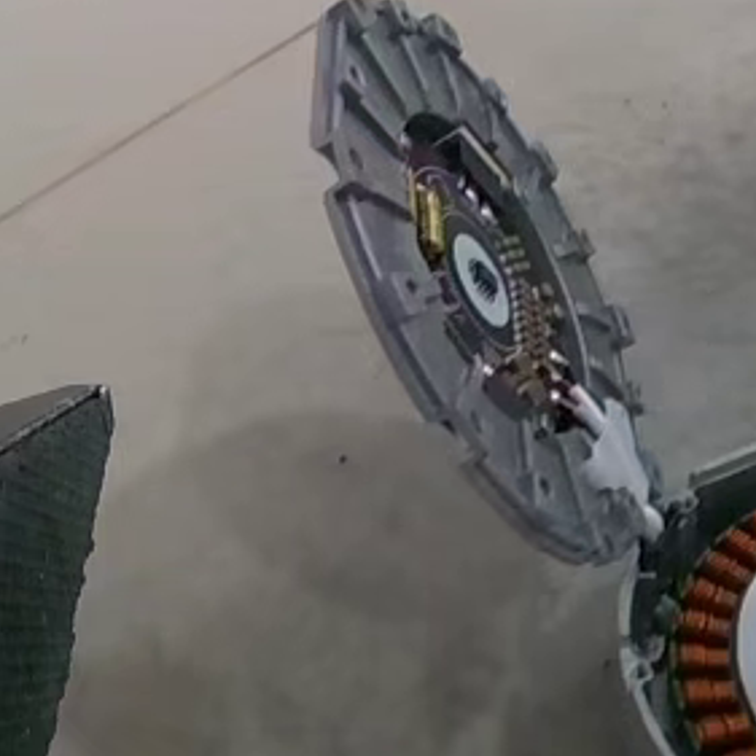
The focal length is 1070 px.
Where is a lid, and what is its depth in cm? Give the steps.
Pixel: (464, 251)
Opposite edges: (349, 0), (609, 559)
Size in the image = sqrt((609 - 349)^2 + (559 - 0)^2) = 617 px
True size ≈ 8.2 cm
Distance from the camera = focal length * true size / size in the image = 1070 * 8.2 / 617 = 14.2 cm
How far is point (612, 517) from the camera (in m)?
0.148
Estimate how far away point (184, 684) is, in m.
0.182
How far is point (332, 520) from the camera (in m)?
0.209
